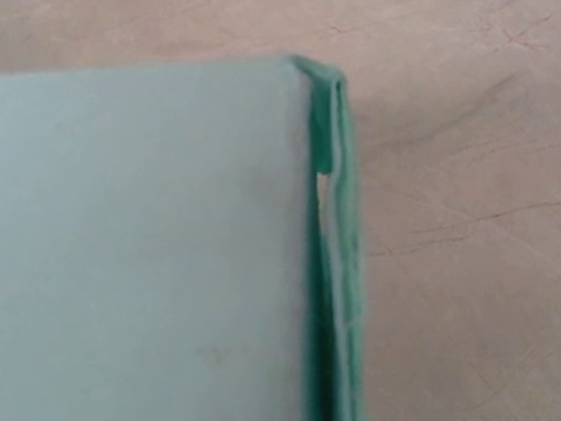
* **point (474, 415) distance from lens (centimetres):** 19.1
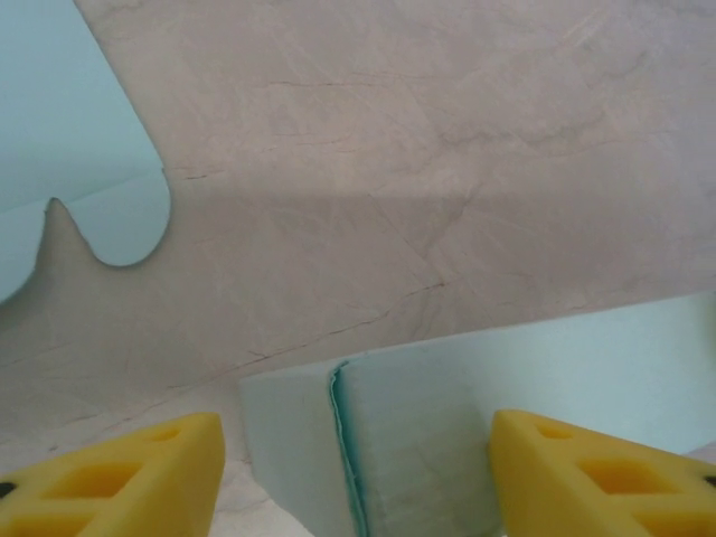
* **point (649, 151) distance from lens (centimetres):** 32.6
